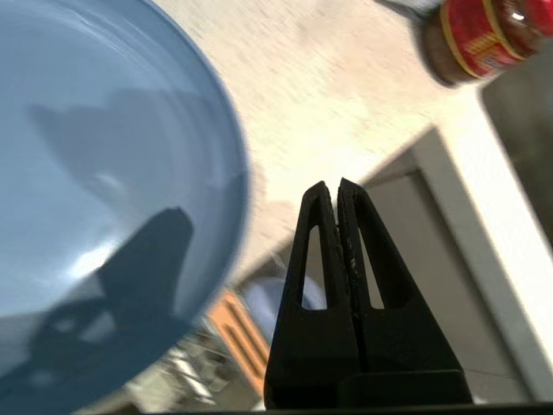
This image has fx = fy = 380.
Tell me the distance from the camera to the plate near <73, 172>.
A. 20.4 cm
B. 5.1 cm
C. 10.2 cm
D. 2.5 cm
Answer:
A
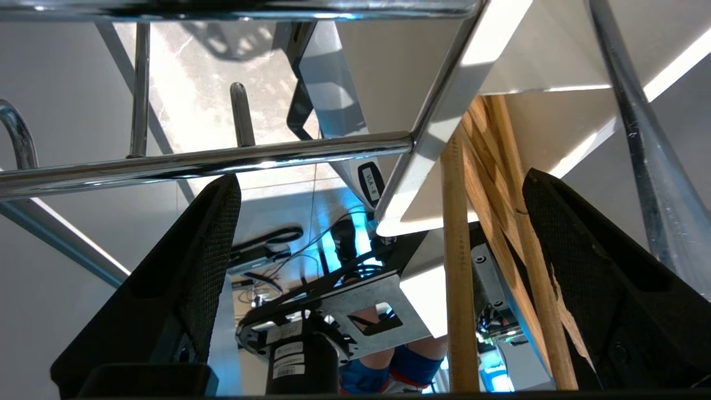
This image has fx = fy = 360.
Tell me the distance from the camera to the point at <532, 149>.
A. 15.3 cm
B. 22.8 cm
Answer:
A
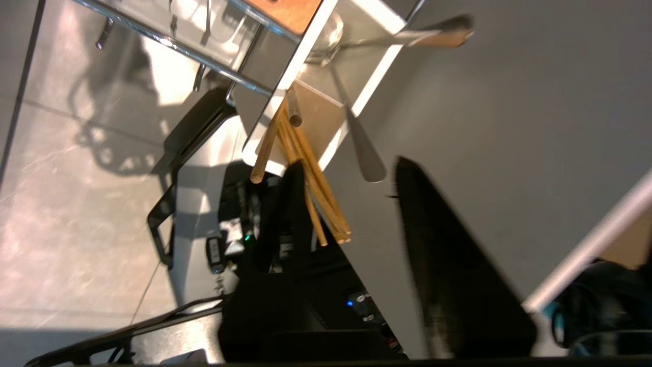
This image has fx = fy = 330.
Tell me the distance from the camera to the point at <356, 78>.
A. 50.0 cm
B. 17.9 cm
C. 83.5 cm
D. 29.9 cm
Answer:
D
